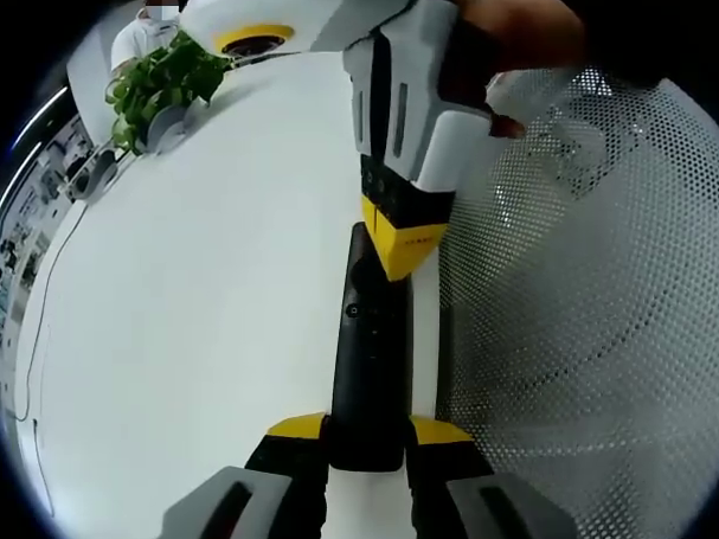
Relative to the camera, is the spot at pixel (258, 183) nearer than the black remote at (370, 353)? Nope.
Relative to the camera, is the spot at pixel (175, 286) nearer than the spot at pixel (178, 350)? Nope.
Relative to the camera, is the spot at pixel (223, 258) nearer than the spot at pixel (323, 373)? Nope.
Relative to the camera, is the spot at pixel (255, 162) nearer than the spot at pixel (393, 88)? Nope.
The black remote at (370, 353) is how far from the spot at pixel (255, 162)? About 24.3cm.
Taking depth into account, what's the distance between the spot at pixel (178, 350) and the spot at pixel (175, 286)? About 5.7cm.
Quick check: how far is the spot at pixel (393, 88) from the spot at pixel (323, 373)? About 13.6cm.
